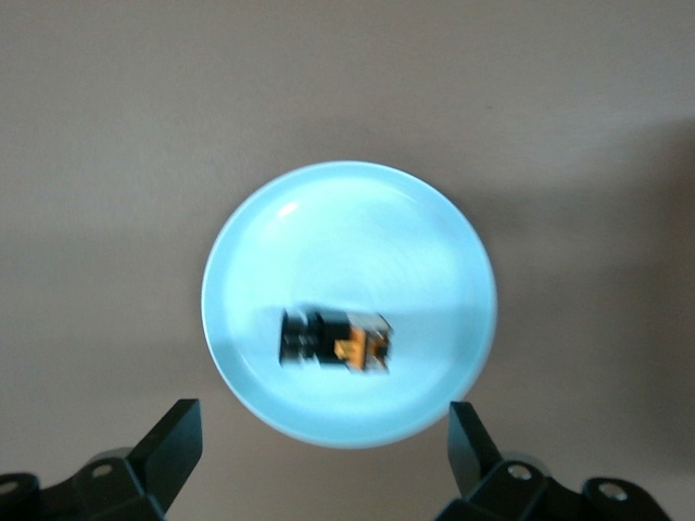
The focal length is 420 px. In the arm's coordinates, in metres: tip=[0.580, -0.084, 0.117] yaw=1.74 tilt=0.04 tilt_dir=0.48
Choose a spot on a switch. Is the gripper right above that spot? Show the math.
Switch: pixel (336, 338)
Where the gripper would land: (331, 352)
Gap right in the picture ≈ 0.002 m
Gap up in the picture ≈ 0.008 m
Picture right, in the arm's axes = (cos(yaw), sin(yaw)) = (cos(1.74), sin(1.74)) = (-0.168, 0.986)
Picture up, in the arm's axes = (-sin(yaw), cos(yaw)) = (-0.986, -0.168)
Move = gap right × picture right + gap up × picture up = 0.002 × (-0.168, 0.986) + 0.008 × (-0.986, -0.168) = (-0.008, 0.001) m
New position = tip + move = (0.580, -0.084) + (-0.008, 0.001) = (0.572, -0.083) m
Length of the move = √((-0.008)² + 0.001²) = 0.008 m
Lined up (within 0.02 m)? 0.008 < 0.02, so yes
